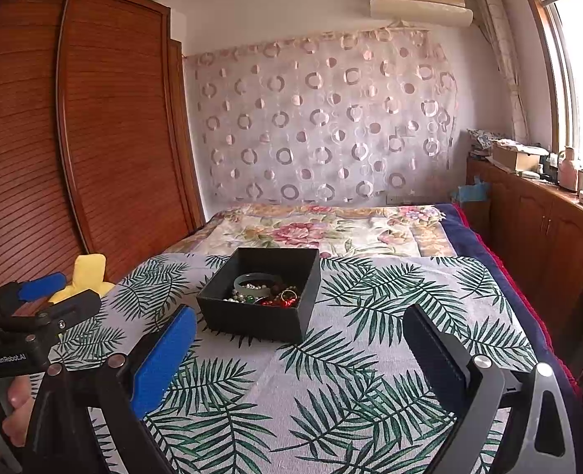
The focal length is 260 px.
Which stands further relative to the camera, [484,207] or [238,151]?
[238,151]

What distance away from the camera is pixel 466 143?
169.6 cm

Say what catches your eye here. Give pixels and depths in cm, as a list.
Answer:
- black box [255,322]: 27.4 cm

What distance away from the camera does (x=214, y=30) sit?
1742mm

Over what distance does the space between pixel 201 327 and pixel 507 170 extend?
1.822 m

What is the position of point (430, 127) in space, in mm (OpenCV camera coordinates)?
(1121, -894, 1715)

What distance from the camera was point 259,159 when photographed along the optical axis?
2181 mm

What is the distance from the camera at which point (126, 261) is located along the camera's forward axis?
38.27 inches

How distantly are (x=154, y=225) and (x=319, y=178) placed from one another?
4.646 ft

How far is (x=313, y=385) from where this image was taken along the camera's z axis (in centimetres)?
22.1

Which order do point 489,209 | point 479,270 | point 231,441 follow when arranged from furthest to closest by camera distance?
point 489,209 → point 479,270 → point 231,441

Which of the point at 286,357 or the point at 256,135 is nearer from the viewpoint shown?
the point at 286,357

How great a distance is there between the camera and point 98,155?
0.782m

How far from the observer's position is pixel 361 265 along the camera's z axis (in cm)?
40.6

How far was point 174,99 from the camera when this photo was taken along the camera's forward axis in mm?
1194

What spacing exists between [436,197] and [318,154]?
1.095 metres

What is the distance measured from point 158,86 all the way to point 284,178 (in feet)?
4.438

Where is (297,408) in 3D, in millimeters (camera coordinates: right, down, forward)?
(4, 159, 199)
